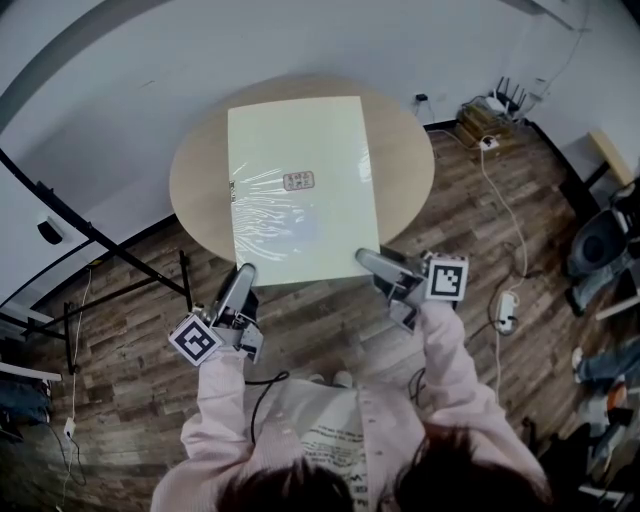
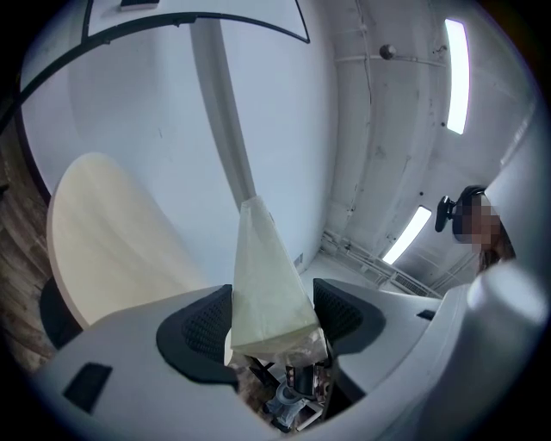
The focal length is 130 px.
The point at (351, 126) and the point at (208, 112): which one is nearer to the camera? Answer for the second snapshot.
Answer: the point at (208, 112)
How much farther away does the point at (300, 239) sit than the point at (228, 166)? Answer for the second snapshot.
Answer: 119.8 cm
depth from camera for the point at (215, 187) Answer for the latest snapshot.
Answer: 100.1 cm
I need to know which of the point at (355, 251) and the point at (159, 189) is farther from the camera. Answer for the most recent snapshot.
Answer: the point at (355, 251)
